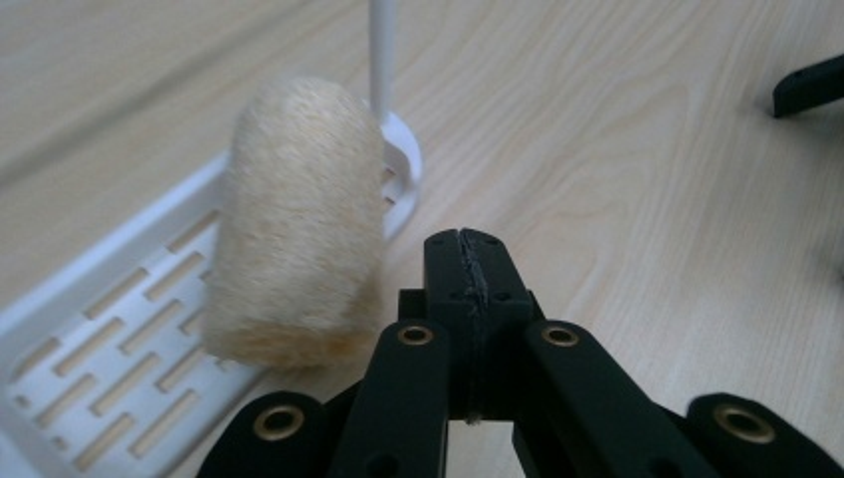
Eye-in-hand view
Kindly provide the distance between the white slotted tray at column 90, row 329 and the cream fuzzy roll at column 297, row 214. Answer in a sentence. Between the white slotted tray at column 90, row 329 and the cream fuzzy roll at column 297, row 214, the distance is 0.085m.
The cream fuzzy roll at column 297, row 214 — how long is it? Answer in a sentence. The physical length of the cream fuzzy roll at column 297, row 214 comes to roughly 0.089m.
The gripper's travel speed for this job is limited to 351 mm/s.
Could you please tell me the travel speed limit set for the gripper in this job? 351 mm/s
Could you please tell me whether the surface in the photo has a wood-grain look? Yes, it does.
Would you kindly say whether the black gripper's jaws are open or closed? They are closed.
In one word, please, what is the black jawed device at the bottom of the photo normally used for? Gripping
